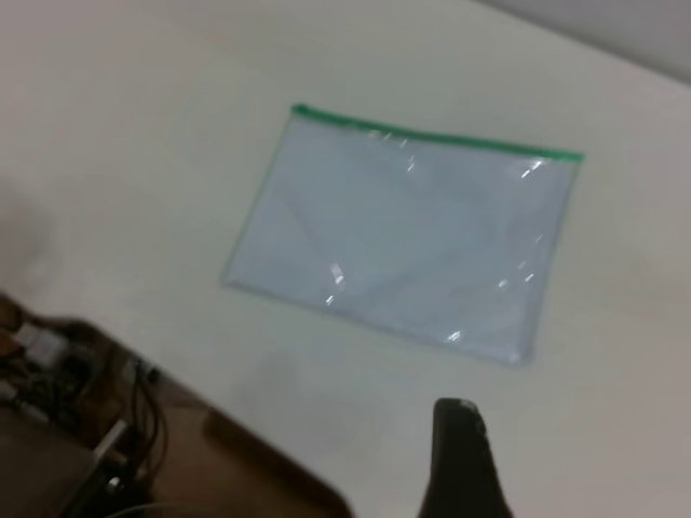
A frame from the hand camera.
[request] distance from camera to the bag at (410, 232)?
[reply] Around 666 mm.
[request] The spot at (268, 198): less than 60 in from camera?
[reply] yes
